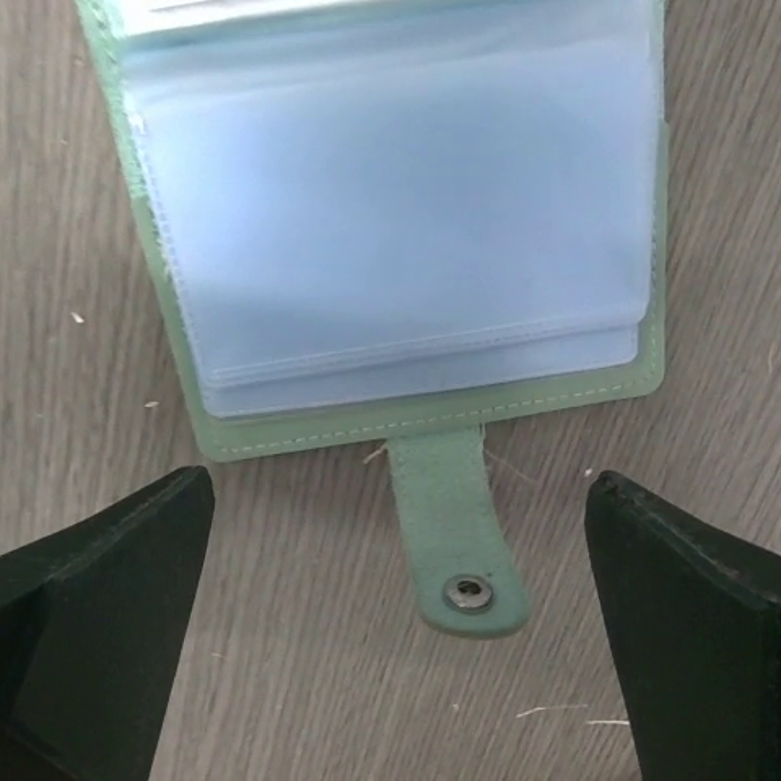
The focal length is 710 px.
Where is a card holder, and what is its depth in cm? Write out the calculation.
Position in the image: (397, 158)
Opposite edges: (159, 230), (653, 169)
Size in pixels = √((653 - 159)² + (230 - 169)²) = 498 px
True size ≈ 9.4 cm
Distance = focal length × true size / size in pixels = 710 × 9.4 / 498 = 13.4 cm
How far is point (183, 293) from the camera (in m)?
0.137
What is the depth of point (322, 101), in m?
0.125
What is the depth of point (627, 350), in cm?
14.7
